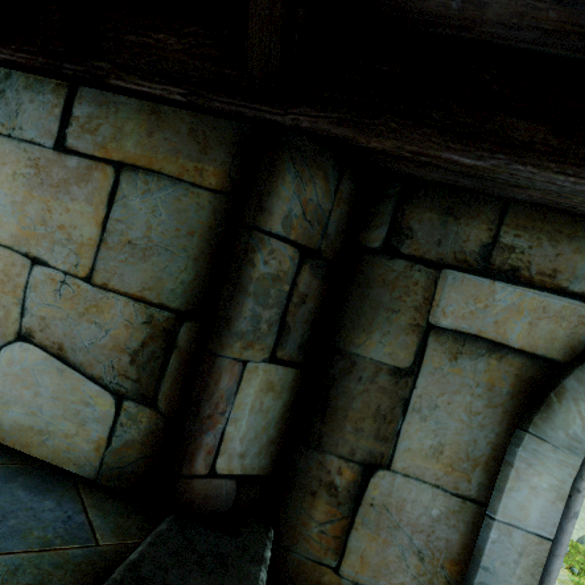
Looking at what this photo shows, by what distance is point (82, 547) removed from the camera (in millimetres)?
1204

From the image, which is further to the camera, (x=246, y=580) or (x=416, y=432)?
(x=416, y=432)

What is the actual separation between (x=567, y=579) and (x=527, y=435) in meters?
34.5

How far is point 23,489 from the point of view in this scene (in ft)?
4.56

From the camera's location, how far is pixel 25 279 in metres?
1.68

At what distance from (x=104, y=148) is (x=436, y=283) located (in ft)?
4.64

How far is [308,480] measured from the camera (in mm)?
1727

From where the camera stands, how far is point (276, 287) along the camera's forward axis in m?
1.59

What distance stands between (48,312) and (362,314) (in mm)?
1270

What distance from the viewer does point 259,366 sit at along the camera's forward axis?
5.25 ft

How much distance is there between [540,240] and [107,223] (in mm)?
1680

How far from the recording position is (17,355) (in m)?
1.66

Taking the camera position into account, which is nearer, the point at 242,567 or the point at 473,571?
the point at 242,567

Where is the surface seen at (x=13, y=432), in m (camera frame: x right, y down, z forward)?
(-1.13, 0.57, 1.64)

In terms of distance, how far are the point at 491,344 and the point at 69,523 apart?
1.64 meters

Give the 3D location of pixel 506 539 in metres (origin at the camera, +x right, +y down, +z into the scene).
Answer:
(0.82, 0.95, 1.59)

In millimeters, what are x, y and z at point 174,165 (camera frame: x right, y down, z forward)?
(-450, -477, 1626)

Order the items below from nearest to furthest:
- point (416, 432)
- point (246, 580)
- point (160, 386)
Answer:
1. point (246, 580)
2. point (160, 386)
3. point (416, 432)

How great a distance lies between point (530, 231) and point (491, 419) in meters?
0.74

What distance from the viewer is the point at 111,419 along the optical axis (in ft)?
5.21

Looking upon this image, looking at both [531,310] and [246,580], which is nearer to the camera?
[246,580]

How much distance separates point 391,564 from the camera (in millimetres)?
1661

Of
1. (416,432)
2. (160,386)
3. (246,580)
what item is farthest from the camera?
(416,432)
